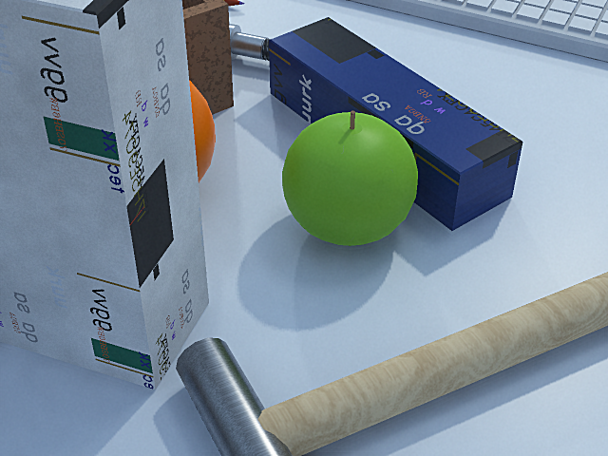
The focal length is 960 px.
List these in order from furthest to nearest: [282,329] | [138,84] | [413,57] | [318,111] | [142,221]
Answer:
1. [413,57]
2. [318,111]
3. [282,329]
4. [142,221]
5. [138,84]

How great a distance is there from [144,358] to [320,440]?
0.090m

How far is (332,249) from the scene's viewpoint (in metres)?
0.530

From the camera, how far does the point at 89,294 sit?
0.425m

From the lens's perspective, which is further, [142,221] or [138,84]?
[142,221]

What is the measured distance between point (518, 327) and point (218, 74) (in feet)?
0.865

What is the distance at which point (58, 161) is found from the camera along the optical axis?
0.376 m

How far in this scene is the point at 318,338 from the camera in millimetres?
481

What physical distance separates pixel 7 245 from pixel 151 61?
11.6 centimetres

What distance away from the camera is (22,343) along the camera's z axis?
47.1 cm

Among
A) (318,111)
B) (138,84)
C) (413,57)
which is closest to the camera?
(138,84)

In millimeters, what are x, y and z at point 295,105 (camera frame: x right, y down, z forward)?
(-5, -79, 622)

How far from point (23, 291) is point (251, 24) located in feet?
1.108

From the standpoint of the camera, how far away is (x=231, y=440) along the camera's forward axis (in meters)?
0.407

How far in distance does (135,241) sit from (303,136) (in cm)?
14.4

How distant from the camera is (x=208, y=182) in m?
0.573

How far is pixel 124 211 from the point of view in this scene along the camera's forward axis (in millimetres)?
381

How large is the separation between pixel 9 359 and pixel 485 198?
271 mm

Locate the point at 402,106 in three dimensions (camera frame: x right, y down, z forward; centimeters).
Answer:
(5.7, -7.1, 55.9)

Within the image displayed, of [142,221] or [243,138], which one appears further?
[243,138]

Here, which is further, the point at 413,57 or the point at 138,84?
the point at 413,57

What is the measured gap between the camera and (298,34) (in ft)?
2.032

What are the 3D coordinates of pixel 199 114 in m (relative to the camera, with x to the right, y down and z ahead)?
(-0.057, -0.062, 0.522)
